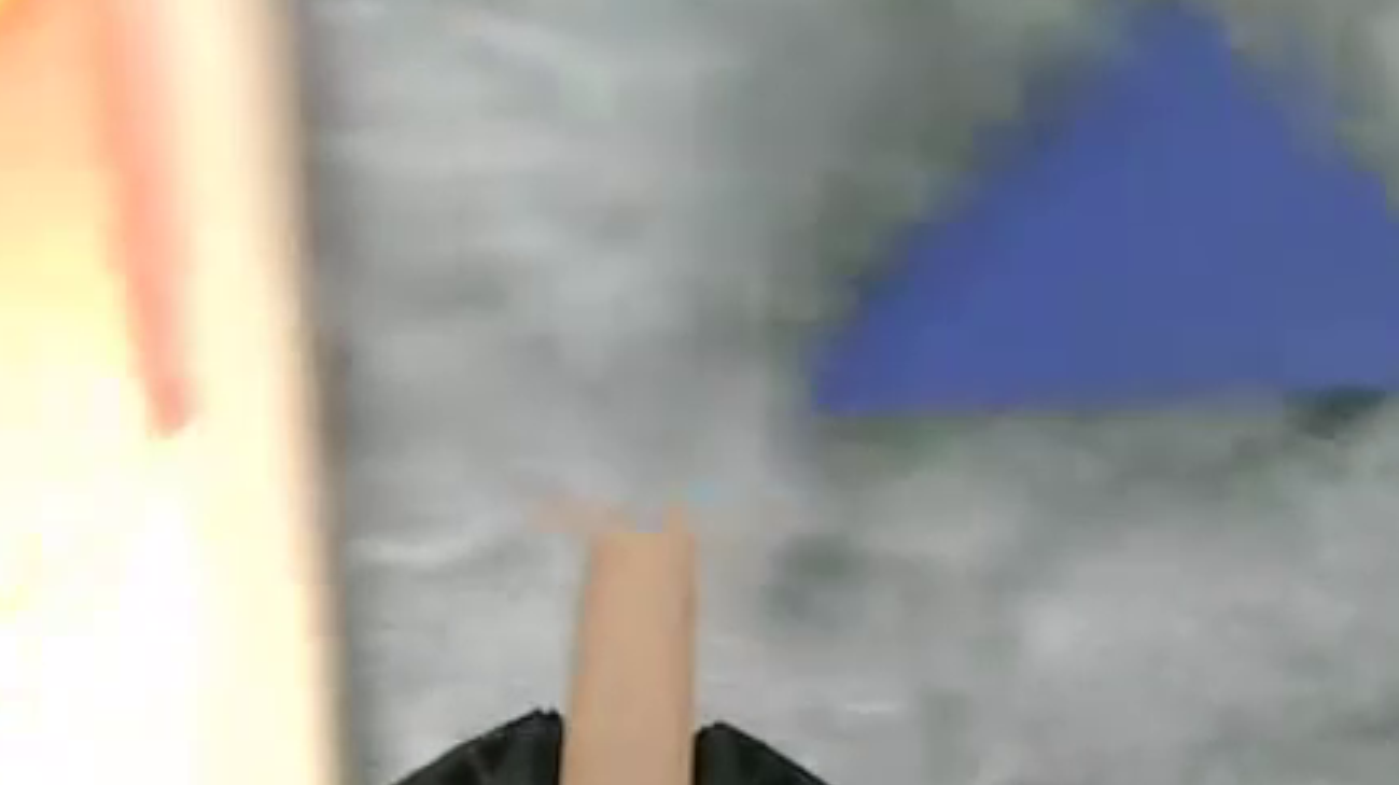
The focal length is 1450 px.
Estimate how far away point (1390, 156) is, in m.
0.132
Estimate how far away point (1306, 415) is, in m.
0.143
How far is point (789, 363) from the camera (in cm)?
14.2
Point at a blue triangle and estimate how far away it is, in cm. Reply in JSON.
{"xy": [1174, 250], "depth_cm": 12.8}
